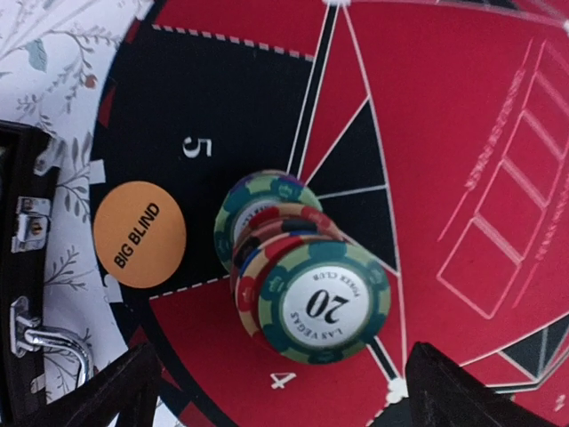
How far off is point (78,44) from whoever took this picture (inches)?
I'd estimate 5.3 in.
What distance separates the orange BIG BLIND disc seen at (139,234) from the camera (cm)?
It's about 12.6 cm away.
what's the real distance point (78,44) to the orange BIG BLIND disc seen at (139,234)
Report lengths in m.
About 0.124 m, straight-line.
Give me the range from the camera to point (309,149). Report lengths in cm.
It's roughly 13.0 cm from the lens.
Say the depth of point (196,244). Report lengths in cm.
I'd say 12.9 cm.
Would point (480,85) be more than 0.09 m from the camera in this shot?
Yes.
